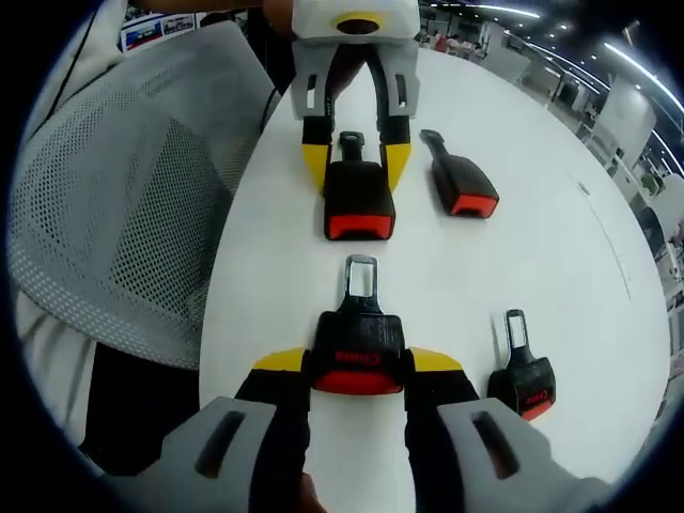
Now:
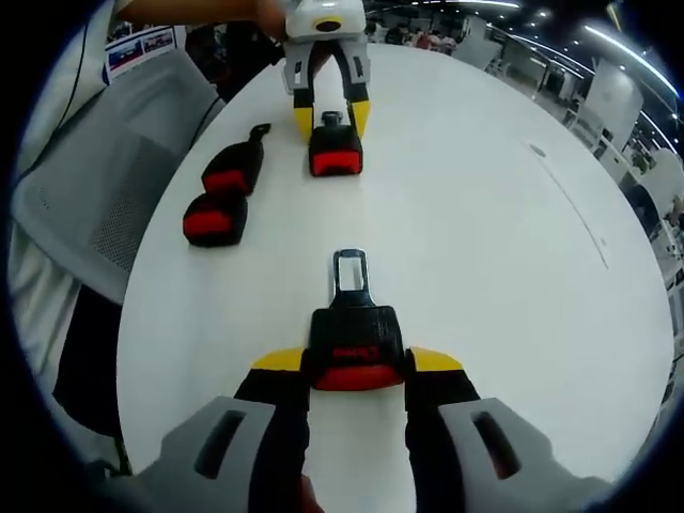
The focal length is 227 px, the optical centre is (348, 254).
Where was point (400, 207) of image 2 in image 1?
[515, 253]
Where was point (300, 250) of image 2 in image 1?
[456, 300]
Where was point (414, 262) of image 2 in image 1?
[532, 307]
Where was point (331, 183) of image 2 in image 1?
[457, 220]
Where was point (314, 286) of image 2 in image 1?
[475, 338]
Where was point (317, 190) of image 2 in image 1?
[449, 228]
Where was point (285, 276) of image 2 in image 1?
[449, 329]
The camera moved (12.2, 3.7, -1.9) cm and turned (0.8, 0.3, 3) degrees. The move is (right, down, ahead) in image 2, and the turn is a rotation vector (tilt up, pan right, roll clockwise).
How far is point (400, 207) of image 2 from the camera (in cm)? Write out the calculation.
Same point in image 1: (515, 253)
Lens distortion: too large to triangulate
Depth by eye ≈ 20.8 cm
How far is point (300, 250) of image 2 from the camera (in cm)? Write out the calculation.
Same point in image 1: (456, 300)
Lens distortion: too large to triangulate
Depth by eye ≈ 17.7 cm
